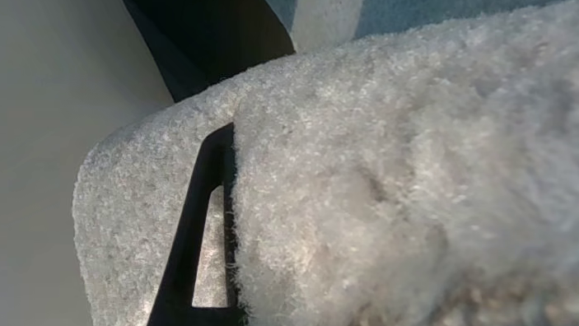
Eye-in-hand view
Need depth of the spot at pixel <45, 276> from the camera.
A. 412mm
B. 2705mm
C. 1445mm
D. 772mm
A

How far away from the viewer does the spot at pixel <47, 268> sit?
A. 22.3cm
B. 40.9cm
B

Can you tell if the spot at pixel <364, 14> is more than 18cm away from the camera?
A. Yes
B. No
A

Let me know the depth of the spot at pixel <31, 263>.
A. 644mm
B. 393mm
B

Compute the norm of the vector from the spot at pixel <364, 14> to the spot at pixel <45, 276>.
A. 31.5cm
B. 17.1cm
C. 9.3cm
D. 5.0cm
A

